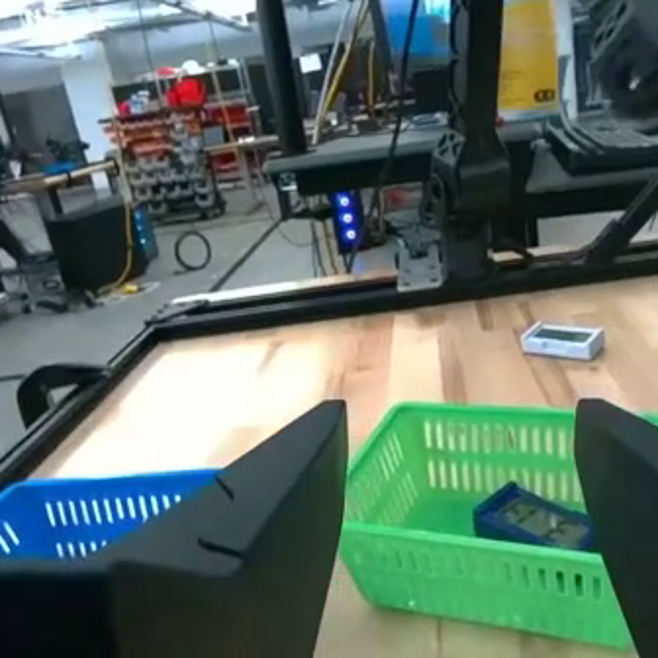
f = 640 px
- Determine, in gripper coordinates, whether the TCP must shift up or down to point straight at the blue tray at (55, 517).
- down
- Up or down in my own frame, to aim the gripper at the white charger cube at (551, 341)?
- down
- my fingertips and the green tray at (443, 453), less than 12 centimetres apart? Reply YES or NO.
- NO
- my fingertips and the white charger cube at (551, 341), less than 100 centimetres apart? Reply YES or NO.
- YES
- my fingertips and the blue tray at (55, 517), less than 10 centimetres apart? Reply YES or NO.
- NO
